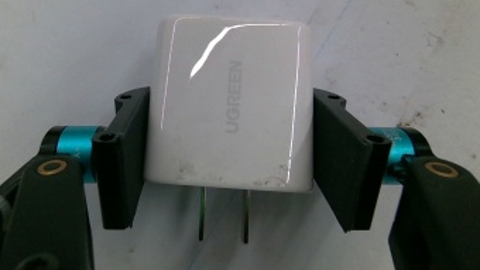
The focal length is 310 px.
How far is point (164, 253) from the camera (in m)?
0.10
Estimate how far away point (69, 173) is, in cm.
6.6
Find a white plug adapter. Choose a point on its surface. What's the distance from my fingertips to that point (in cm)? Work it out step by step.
Where the fingertips would meet: at (225, 127), depth ≈ 11.4 cm
White plug adapter: at (230, 136), depth ≈ 7.9 cm
Ahead = object depth − fingertip depth = 7.9 − 11.4 = -3.5 cm
Right of the fingertips ≈ -0.1 cm
Down from the fingertips ≈ 0.0 cm
Distance = √(ahead² + right² + down²) = √((-3.5)² + (-0.1)² + 0.0²) = 3.5 cm
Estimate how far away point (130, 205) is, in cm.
7.5
